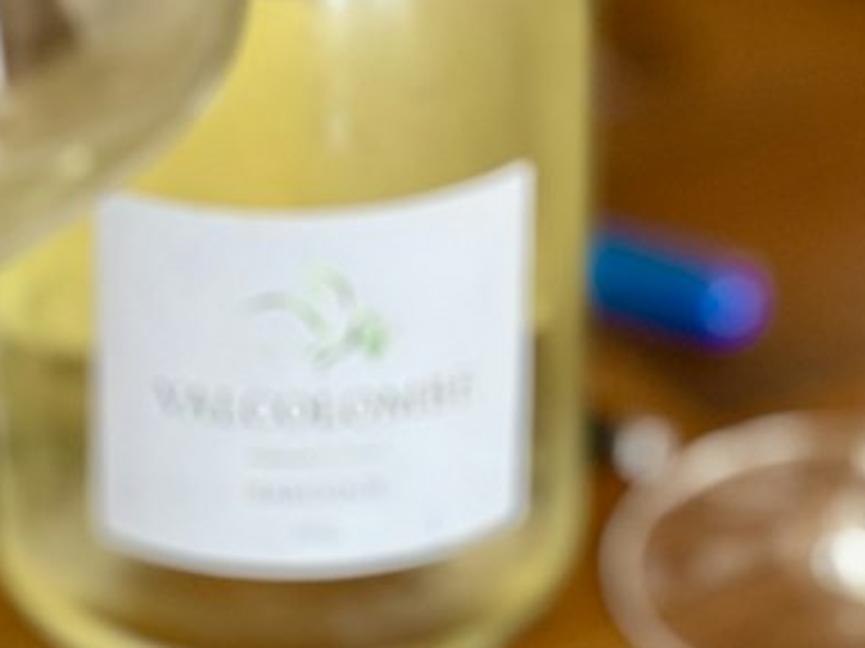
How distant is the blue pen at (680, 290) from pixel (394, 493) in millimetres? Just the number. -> 109
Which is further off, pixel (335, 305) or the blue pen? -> blue pen
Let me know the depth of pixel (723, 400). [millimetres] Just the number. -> 760
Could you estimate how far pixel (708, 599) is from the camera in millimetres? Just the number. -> 705
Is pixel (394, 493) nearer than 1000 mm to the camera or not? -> Yes
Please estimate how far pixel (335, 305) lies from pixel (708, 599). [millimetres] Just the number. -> 85
